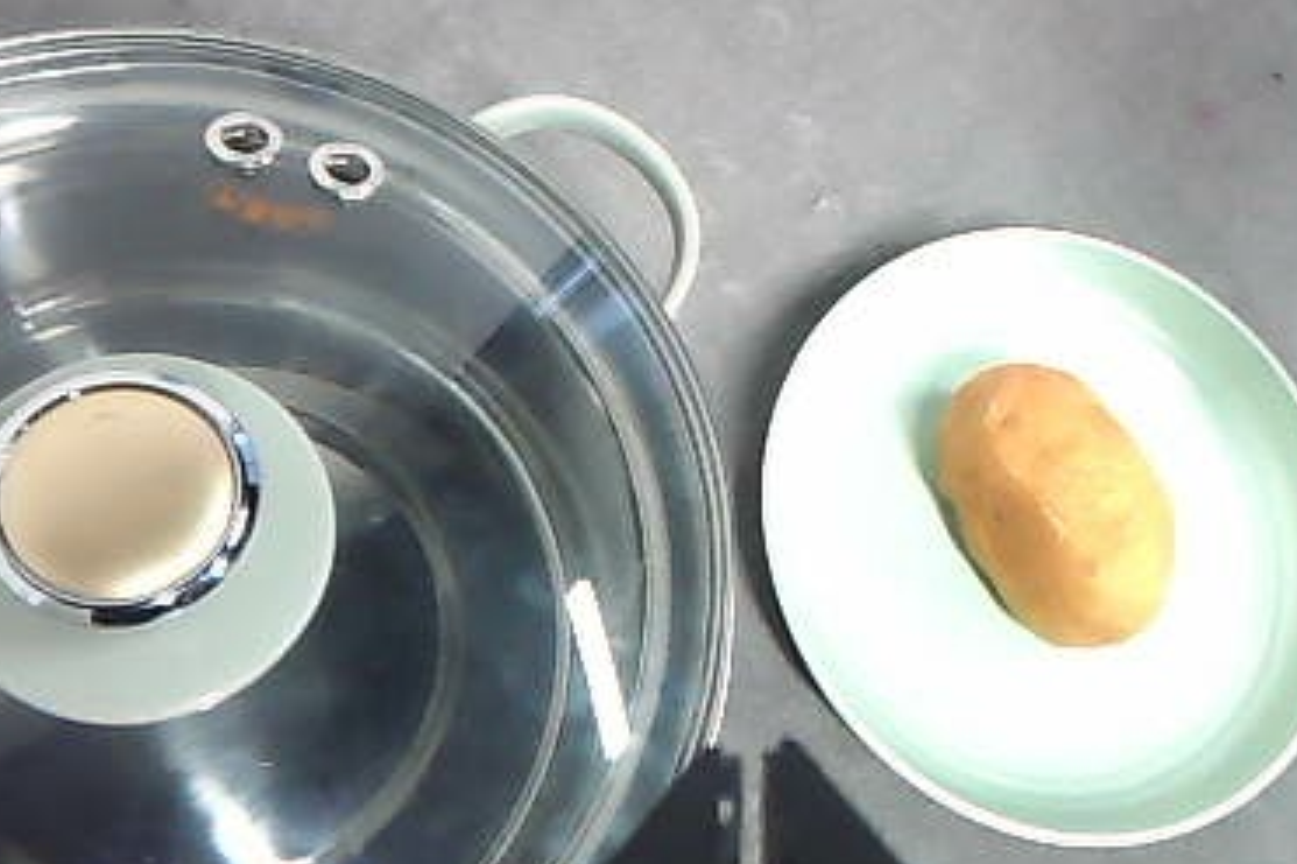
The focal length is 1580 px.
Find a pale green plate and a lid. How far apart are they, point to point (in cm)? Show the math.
Pale green plate: pixel (1127, 743), depth ≈ 51.9 cm
Lid: pixel (173, 515), depth ≈ 27.8 cm
Difference in the image plane ≈ 23.8 cm
Depth difference = 51.9 − 27.8 = 24.1 cm
Straight-line distance = √(difference in the image plane² + depth difference²) = √(23.8² + 24.1²) = 33.9 cm
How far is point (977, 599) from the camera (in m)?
0.523
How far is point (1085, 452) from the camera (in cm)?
48.3
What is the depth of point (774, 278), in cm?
54.6
